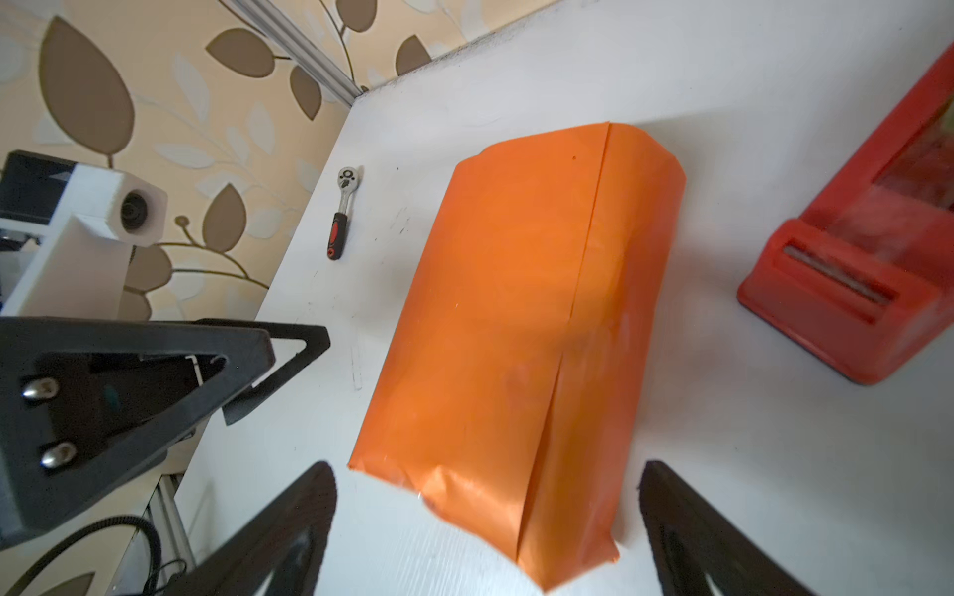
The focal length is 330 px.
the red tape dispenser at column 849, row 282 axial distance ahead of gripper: 4 cm.
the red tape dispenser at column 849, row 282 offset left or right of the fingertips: 12 cm to the right.
